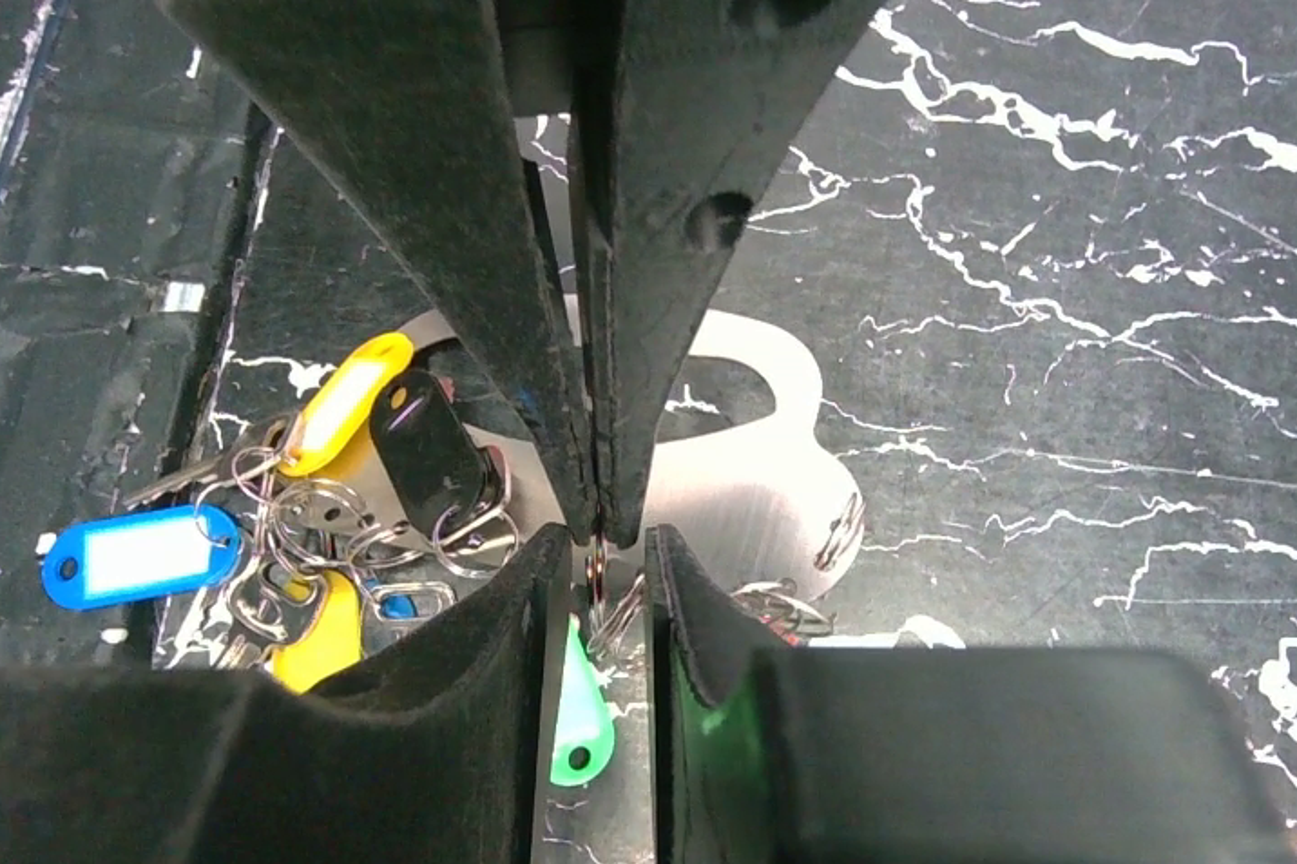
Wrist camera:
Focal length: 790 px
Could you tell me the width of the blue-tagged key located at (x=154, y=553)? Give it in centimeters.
2.2 cm.
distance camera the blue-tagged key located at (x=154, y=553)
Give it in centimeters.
19.8 cm.
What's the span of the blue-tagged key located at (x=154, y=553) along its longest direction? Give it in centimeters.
4.9 cm.
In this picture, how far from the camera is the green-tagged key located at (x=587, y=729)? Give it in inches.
7.7 in.
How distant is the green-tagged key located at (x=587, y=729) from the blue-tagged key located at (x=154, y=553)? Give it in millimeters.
118 mm.
